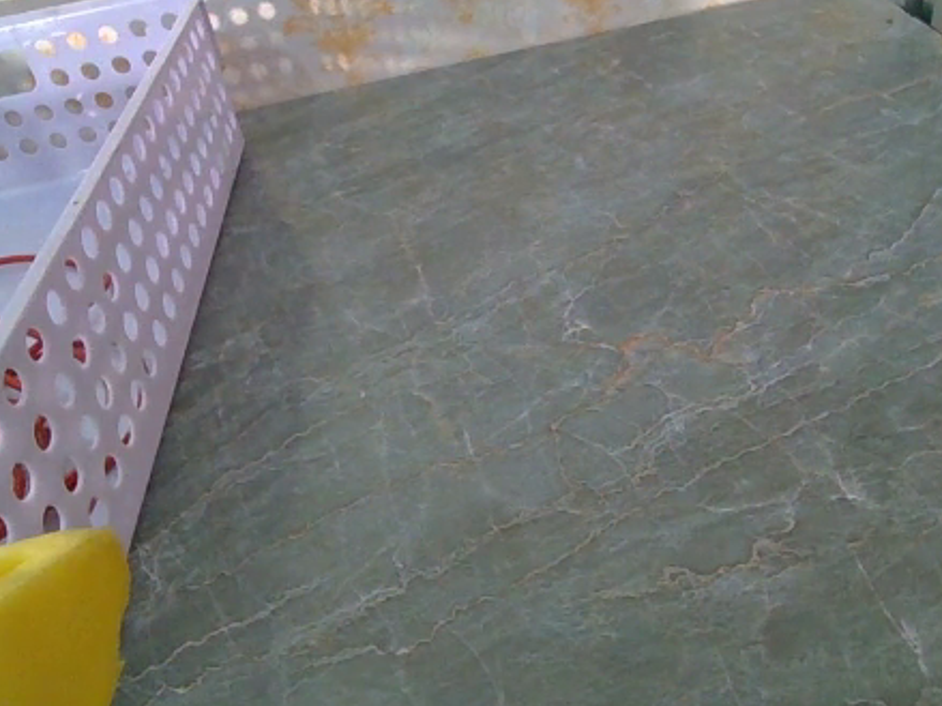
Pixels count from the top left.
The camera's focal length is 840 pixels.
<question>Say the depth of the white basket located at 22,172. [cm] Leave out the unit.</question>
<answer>41.6</answer>
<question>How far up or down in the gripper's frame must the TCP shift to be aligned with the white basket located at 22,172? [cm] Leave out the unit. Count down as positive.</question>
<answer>7.2</answer>
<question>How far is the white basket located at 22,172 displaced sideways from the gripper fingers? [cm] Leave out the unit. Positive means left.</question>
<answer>26.4</answer>
